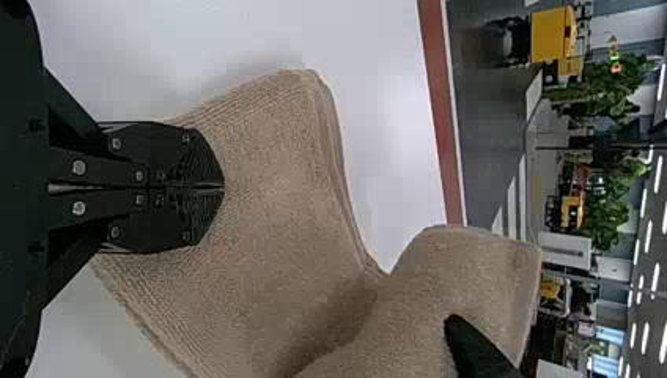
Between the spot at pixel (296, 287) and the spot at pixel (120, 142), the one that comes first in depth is the spot at pixel (120, 142).
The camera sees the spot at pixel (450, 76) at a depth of 265.4 cm.
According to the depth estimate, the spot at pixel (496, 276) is 22.3 cm from the camera.
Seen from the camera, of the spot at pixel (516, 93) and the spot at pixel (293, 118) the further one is the spot at pixel (516, 93).
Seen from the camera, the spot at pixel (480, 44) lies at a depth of 328.3 cm.
